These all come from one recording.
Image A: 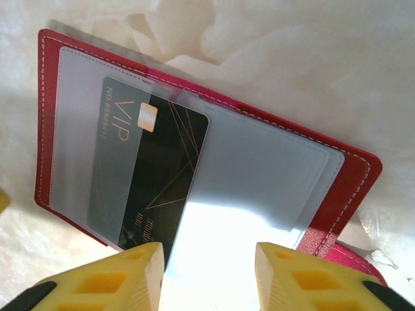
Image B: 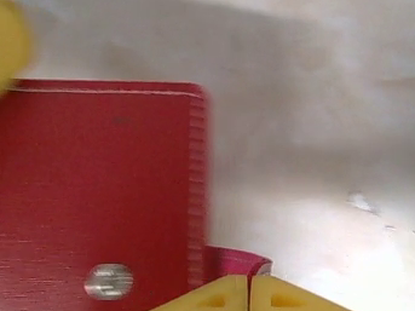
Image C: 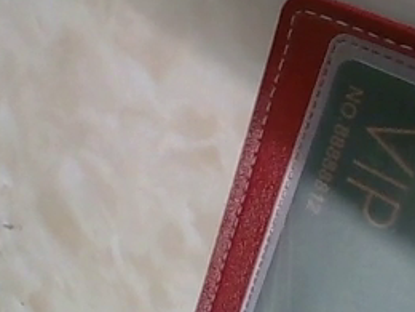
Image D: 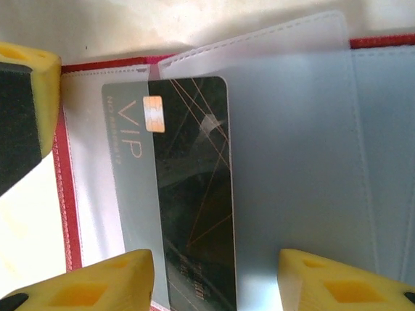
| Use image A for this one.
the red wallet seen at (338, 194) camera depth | 4 inches. |
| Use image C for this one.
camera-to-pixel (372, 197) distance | 5 inches. |
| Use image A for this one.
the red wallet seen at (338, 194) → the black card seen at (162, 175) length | 3 inches. |
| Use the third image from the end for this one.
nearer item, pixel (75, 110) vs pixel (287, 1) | Pixel (75, 110). |
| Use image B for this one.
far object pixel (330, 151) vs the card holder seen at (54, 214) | Pixel (330, 151). |
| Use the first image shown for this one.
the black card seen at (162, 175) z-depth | 4 inches. |
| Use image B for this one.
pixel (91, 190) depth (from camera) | 5 inches. |
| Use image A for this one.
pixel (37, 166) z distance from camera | 6 inches. |
